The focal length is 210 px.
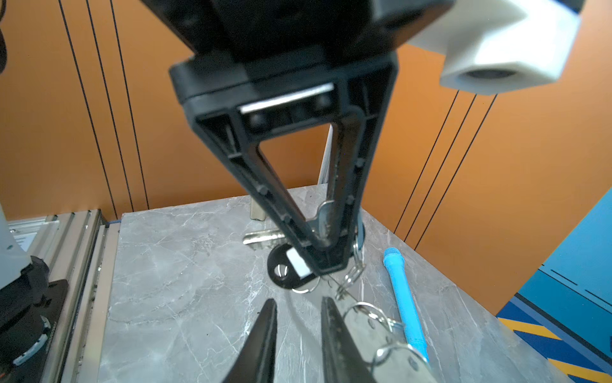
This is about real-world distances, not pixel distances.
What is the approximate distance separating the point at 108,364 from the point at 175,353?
0.09m

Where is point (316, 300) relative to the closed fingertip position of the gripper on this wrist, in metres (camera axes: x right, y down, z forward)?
(0.034, 0.141, 0.285)

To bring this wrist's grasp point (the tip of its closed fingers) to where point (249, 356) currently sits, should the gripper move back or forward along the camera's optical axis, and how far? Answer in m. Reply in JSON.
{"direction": "back", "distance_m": 0.031}

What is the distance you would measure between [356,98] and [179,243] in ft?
1.79

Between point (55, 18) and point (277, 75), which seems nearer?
point (277, 75)

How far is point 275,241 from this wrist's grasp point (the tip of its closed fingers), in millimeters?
28

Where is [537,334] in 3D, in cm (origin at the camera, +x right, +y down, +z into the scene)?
(47.9, 27.9, 42.9)

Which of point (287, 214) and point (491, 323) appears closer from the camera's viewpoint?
point (287, 214)

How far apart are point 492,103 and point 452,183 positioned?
0.18 m

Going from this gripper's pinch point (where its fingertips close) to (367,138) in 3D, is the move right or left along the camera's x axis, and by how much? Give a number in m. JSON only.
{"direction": "right", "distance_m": 0.025}

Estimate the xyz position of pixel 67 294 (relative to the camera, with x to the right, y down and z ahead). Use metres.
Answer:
(-0.400, 0.177, 0.371)

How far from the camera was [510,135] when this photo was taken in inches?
17.07

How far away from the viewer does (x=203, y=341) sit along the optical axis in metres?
0.34

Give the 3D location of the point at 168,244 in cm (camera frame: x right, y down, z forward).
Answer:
(-29.8, 12.8, 49.2)

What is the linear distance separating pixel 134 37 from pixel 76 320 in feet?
1.66

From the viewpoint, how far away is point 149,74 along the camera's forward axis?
48.7 centimetres

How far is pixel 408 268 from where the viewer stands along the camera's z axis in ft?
1.85

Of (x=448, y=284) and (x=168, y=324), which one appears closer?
(x=168, y=324)

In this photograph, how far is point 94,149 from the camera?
494mm

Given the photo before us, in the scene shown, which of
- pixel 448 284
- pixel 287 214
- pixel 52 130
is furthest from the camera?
pixel 448 284

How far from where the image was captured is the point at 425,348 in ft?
1.22

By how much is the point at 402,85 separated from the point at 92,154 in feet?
2.65

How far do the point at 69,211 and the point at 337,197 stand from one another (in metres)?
0.72

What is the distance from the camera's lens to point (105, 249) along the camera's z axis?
0.48m

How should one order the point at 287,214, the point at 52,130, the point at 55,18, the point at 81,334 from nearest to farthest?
1. the point at 287,214
2. the point at 81,334
3. the point at 55,18
4. the point at 52,130

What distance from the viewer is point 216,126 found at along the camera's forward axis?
0.07 m

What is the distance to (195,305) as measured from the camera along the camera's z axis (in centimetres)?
39.0
